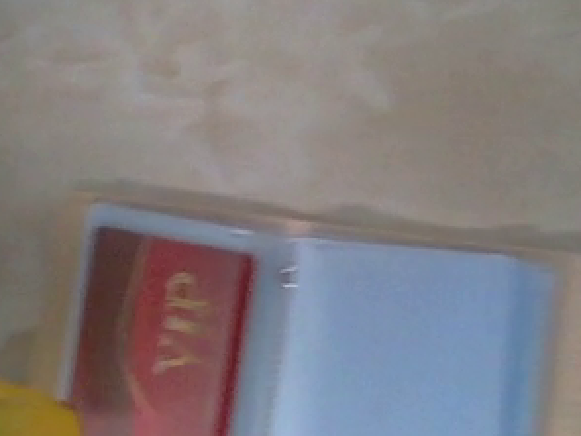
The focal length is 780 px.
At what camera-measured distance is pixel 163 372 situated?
0.217 m

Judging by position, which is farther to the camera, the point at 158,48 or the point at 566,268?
the point at 158,48

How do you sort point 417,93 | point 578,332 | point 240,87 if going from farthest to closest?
point 240,87 → point 417,93 → point 578,332

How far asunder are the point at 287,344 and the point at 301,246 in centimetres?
2.7

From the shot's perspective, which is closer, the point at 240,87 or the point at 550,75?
the point at 550,75

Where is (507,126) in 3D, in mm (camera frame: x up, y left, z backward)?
(23, -55, -199)

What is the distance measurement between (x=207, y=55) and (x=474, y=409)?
0.418ft

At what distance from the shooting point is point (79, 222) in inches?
9.67

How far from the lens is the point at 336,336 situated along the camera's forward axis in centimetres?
20.1

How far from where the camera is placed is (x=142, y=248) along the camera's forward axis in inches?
8.83

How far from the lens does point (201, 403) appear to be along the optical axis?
212mm

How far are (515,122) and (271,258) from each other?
0.073 metres

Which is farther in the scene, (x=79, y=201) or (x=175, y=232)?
(x=79, y=201)

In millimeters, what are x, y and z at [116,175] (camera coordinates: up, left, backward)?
(13, 55, -243)

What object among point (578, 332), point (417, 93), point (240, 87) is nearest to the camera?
point (578, 332)

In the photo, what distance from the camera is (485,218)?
19.8cm

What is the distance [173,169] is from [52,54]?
0.065 metres

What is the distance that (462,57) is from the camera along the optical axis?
20.5 cm

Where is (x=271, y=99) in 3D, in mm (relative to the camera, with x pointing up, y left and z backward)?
(34, 6, -225)

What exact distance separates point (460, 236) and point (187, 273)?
76 mm

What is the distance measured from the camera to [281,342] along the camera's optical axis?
20.7 centimetres

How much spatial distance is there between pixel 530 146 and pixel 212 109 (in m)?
0.092

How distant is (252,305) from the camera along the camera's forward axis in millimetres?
212
